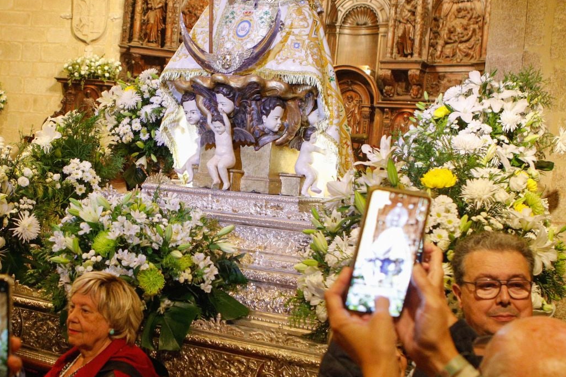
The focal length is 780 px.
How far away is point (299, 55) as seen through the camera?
561 centimetres

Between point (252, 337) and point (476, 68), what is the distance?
344 inches

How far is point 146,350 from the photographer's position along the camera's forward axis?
367 cm

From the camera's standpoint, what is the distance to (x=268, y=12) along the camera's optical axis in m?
5.78

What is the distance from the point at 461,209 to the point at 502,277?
1178mm

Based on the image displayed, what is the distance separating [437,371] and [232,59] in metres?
4.47

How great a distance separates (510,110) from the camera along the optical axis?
438 cm

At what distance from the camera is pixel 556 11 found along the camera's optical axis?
16.8 feet

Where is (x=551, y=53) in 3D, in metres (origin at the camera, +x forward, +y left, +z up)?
(5.13, -1.67, 0.84)

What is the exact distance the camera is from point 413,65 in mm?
11805

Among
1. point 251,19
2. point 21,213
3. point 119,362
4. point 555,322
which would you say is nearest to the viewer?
point 555,322

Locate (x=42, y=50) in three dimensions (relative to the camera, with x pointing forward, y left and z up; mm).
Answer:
(12077, 3811, 2206)

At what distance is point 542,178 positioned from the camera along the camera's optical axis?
506 centimetres

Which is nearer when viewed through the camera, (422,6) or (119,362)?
(119,362)

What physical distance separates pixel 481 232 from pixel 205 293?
1.48m

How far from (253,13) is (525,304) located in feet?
12.0

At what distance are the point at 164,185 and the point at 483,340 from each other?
160 inches

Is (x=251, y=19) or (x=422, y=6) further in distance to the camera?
(x=422, y=6)

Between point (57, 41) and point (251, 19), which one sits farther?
point (57, 41)

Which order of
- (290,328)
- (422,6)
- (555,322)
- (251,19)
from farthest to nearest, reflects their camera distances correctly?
(422,6)
(251,19)
(290,328)
(555,322)

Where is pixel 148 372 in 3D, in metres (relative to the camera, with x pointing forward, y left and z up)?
(2.98, 0.53, -0.72)

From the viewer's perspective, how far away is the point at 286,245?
16.4 feet

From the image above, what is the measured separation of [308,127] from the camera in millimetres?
5756
